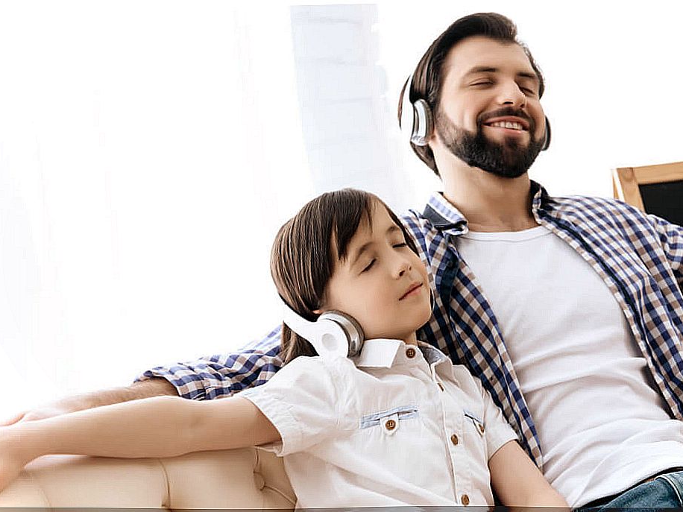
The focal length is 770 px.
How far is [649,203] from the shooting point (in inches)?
69.5

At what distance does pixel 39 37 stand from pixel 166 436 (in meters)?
0.96

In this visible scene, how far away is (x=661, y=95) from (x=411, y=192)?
87 centimetres

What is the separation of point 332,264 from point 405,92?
0.66m

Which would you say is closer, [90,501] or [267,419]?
[90,501]

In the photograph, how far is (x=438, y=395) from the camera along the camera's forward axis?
1.07 metres

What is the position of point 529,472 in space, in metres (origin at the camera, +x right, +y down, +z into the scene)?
(0.27, 0.31, 1.10)

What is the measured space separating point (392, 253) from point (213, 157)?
703 mm

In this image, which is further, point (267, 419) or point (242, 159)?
point (242, 159)

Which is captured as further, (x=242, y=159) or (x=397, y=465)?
(x=242, y=159)

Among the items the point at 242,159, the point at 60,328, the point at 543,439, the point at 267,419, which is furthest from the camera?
the point at 242,159

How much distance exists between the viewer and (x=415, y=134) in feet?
5.19

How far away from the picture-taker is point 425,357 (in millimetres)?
1171

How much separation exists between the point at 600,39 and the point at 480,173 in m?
1.02

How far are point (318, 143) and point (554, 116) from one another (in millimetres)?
817

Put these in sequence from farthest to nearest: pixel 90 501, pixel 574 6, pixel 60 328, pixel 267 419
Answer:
pixel 574 6, pixel 60 328, pixel 267 419, pixel 90 501

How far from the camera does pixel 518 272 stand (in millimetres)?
1402

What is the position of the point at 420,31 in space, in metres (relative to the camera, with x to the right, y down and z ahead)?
(0.21, -0.60, 2.08)

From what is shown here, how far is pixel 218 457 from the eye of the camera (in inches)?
36.9

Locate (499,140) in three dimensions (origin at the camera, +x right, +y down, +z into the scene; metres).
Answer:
(0.31, -0.22, 1.50)

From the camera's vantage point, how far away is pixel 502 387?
1256mm

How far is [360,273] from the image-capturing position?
1.10 meters

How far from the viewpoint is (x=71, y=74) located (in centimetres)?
152
